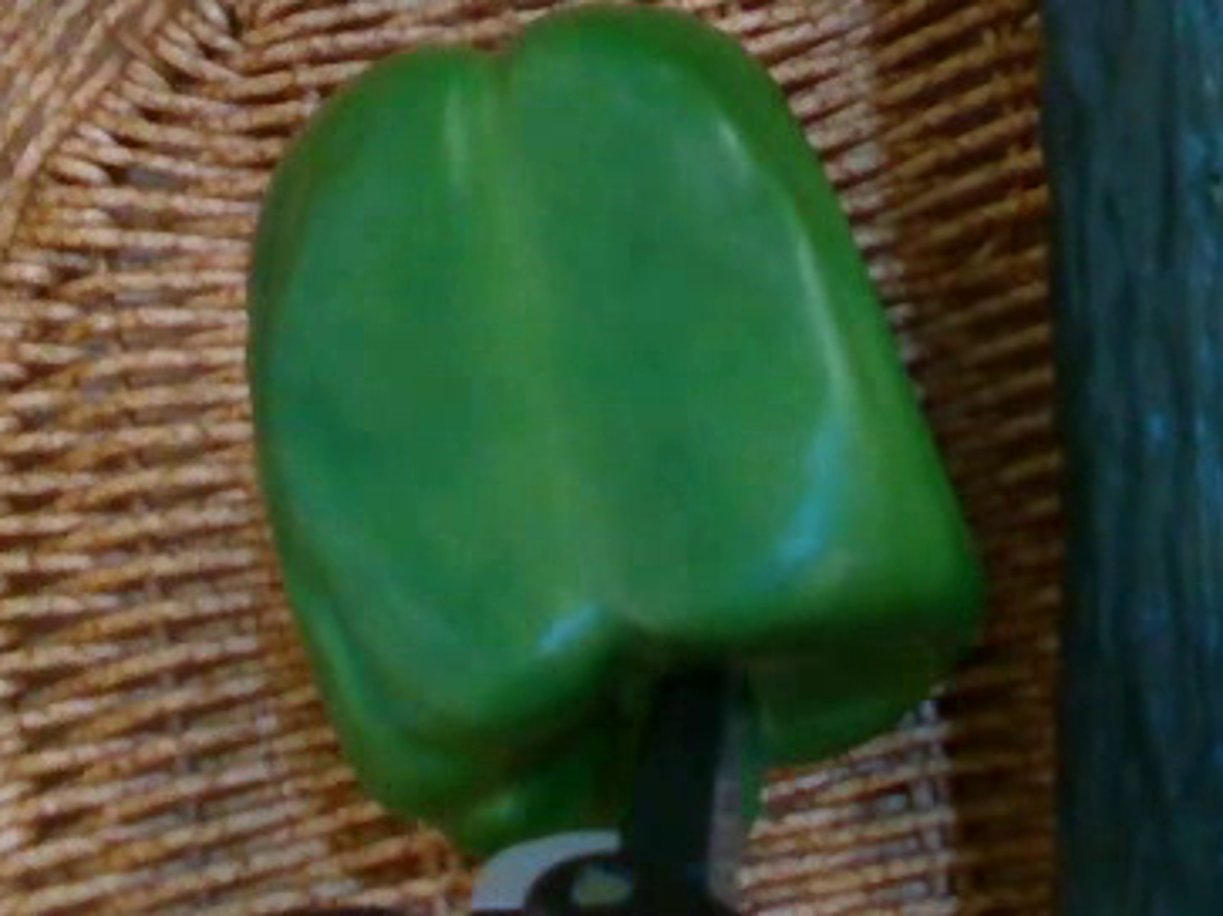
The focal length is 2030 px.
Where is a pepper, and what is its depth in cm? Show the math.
Location: (598, 442)
Edges: (266, 510), (885, 323)
Apparent span = √((885 − 266)² + (510 − 323)²) = 647 px
True span ≈ 6.5 cm
Distance = focal length × true span ÷ apparent span = 2030 × 6.5 ÷ 647 = 20.4 cm
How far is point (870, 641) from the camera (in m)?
0.199
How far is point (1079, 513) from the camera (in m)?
0.206
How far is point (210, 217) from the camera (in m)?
0.270
